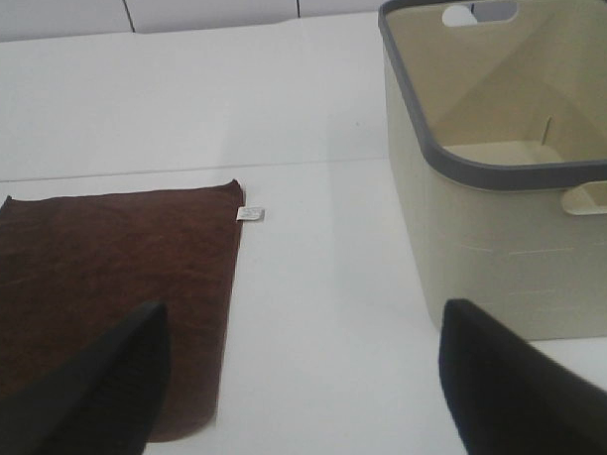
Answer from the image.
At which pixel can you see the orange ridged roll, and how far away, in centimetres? I can't tell, because I don't see any orange ridged roll.
Give the pixel coordinates of a tag. 249,215
Tell me how far into the scene the spot at 209,254 sits, measured from the camera. approximately 54.4 centimetres
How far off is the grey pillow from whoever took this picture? I don't see a grey pillow.
